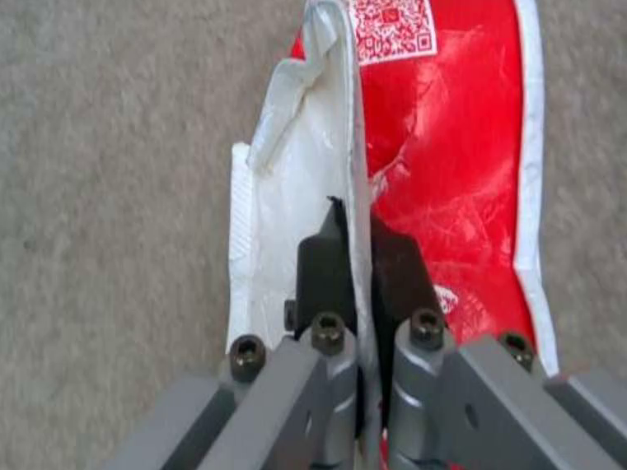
Out of the red-white snack packet @ x=428, y=155 and pixel x=418, y=298, which is closer in?
Answer:
pixel x=418, y=298
Out of pixel x=495, y=37 and pixel x=316, y=352, which is closer in?
Answer:
pixel x=316, y=352
From where this photo was taken, how far away is pixel x=376, y=25, in cm? Round it. Just the number.
Answer:
13
how far the red-white snack packet @ x=428, y=155 from pixel x=53, y=370
Measure in cm. Round it. Just the number.
Answer:
13
